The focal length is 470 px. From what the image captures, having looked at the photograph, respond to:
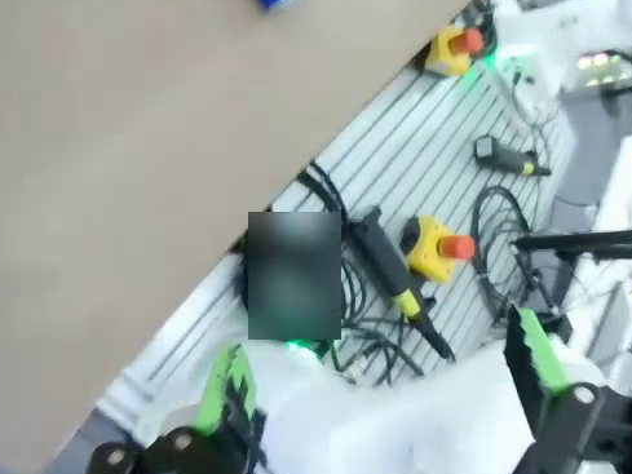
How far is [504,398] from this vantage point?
248 millimetres

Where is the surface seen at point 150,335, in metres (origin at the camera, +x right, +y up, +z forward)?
(-0.133, -0.079, 0.355)

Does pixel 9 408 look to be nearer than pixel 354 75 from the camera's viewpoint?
Yes

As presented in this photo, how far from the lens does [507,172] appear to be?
0.829 metres

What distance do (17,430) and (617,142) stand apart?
3.905m

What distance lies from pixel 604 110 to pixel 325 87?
3411 millimetres

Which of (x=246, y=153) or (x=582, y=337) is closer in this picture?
(x=246, y=153)

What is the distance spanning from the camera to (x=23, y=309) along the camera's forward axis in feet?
0.985

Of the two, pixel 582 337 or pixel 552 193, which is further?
pixel 552 193

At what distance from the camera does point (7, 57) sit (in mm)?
286

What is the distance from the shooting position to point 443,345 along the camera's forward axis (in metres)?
0.676

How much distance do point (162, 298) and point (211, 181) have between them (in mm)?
105

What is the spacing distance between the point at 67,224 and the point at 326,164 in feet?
1.233

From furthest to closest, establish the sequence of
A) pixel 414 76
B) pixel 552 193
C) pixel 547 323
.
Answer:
pixel 552 193
pixel 547 323
pixel 414 76

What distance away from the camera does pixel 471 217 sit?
0.785 m

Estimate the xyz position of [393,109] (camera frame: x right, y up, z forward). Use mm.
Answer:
(117, 195, 690)

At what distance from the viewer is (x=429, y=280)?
26.90 inches

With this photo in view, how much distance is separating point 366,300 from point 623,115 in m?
3.702

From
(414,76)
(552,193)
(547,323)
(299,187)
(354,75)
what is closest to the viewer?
(354,75)

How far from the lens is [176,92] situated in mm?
367

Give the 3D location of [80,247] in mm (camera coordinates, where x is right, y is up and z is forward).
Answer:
(-179, -9, 327)

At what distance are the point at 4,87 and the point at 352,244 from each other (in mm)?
461

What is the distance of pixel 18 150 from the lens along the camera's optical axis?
0.975ft
